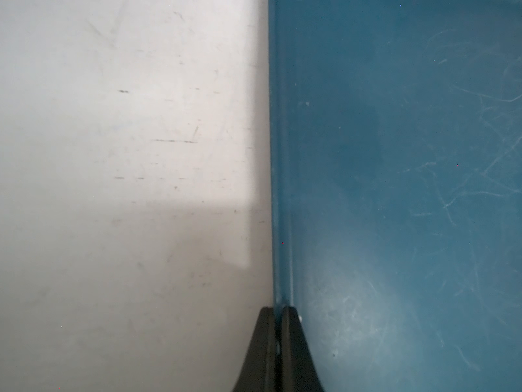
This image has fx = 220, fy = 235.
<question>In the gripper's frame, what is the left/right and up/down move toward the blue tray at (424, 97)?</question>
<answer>Right by 7.3 cm / up by 7.8 cm.</answer>
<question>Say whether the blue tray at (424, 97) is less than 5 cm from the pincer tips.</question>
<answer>No.</answer>
